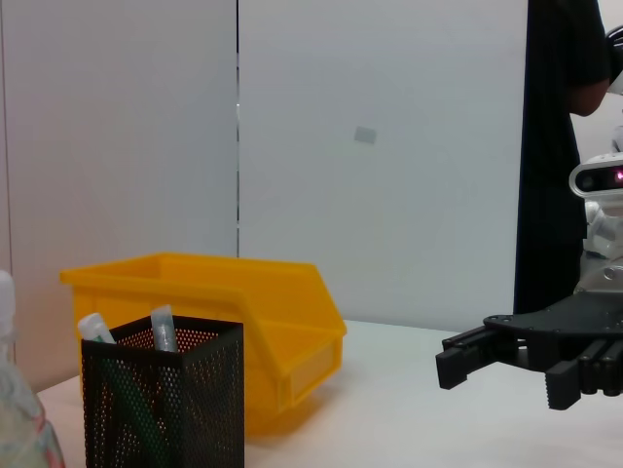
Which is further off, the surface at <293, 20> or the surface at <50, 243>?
surface at <293, 20>
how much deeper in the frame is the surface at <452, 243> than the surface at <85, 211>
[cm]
18.0
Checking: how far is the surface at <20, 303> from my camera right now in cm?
55.6
